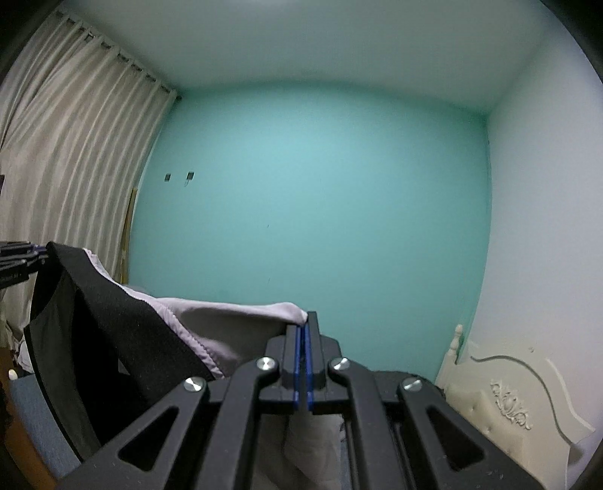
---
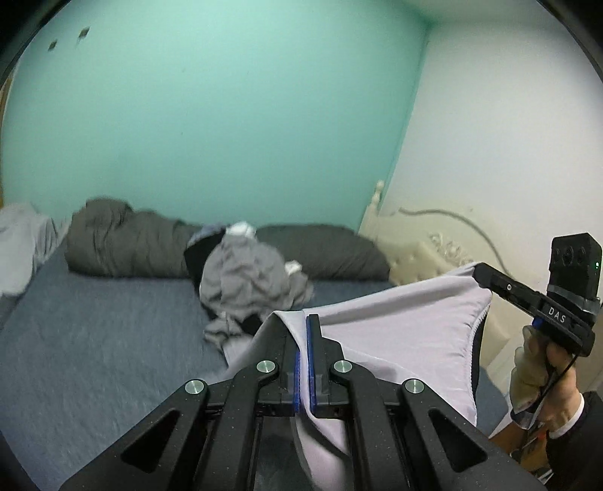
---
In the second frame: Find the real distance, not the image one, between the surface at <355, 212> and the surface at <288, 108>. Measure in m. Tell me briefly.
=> It comes to 0.86 m.
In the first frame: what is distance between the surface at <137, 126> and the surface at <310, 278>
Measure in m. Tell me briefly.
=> Approximately 1.97 m.
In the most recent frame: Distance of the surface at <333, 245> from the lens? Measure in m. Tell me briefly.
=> Approximately 1.30 m.
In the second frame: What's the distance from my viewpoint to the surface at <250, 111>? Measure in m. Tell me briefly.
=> Roughly 1.03 m from the viewpoint.
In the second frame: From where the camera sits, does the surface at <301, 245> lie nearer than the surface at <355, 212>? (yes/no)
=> yes
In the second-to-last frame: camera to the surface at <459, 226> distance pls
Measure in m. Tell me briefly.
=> Roughly 1.23 m from the viewpoint.
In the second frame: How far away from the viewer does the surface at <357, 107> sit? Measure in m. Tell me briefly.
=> That's 1.23 m.
